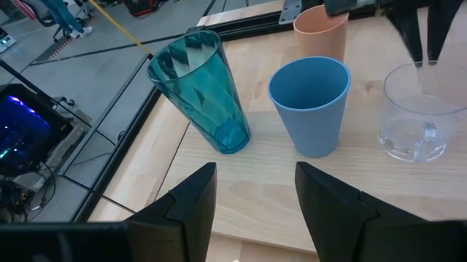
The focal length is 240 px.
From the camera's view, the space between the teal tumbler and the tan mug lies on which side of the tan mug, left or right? left
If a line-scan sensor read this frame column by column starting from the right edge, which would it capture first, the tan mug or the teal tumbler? the tan mug
